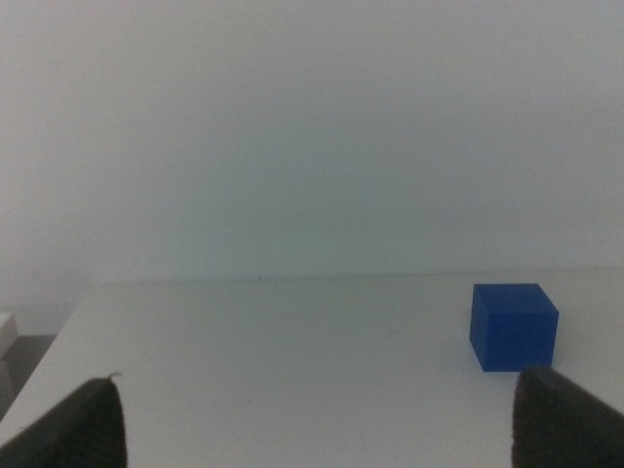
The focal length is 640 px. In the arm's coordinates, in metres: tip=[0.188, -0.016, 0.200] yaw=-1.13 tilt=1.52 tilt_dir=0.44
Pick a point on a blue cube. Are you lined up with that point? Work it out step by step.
Blue cube: pixel (513, 313)
Going straight down, the gripper lands: below the image
Offset right in the image ≈ 0.153 m
Offset up in the image ≈ 0.306 m
Image right, in the arm's axes = (cos(yaw), sin(yaw)) = (cos(-1.13), sin(-1.13)) = (0.427, -0.904)
Image up, in the arm's axes = (-sin(yaw), cos(yaw)) = (0.904, 0.427)
Move = offset right × image right + offset up × image up = 0.153 × (0.427, -0.904) + 0.306 × (0.904, 0.427) = (0.342, -0.008) m
Goal = tip + move = (0.188, -0.016) + (0.342, -0.008) = (0.530, -0.024) m
Distance to move = √(0.342² + (-0.008)²) = 0.342 m
Lined up (within 0.02 m)? 0.342 ≥ 0.02, so no
